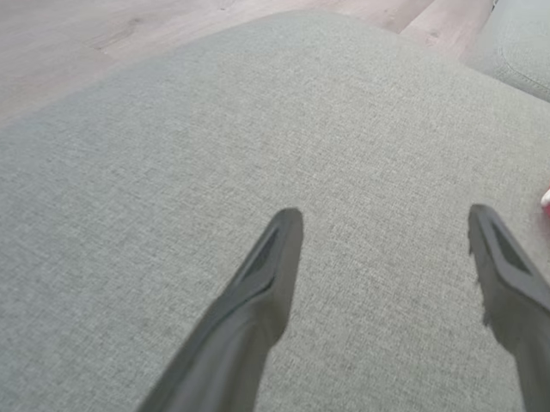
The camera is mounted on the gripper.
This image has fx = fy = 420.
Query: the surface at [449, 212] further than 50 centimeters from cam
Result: No
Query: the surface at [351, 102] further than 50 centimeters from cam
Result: No
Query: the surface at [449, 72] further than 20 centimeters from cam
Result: Yes
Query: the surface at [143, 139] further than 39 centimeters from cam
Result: No
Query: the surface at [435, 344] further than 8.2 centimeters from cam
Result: Yes
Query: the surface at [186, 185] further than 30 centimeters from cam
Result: No
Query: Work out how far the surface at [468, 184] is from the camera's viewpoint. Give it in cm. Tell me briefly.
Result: The camera is separated from the surface at [468, 184] by 25.4 centimeters.
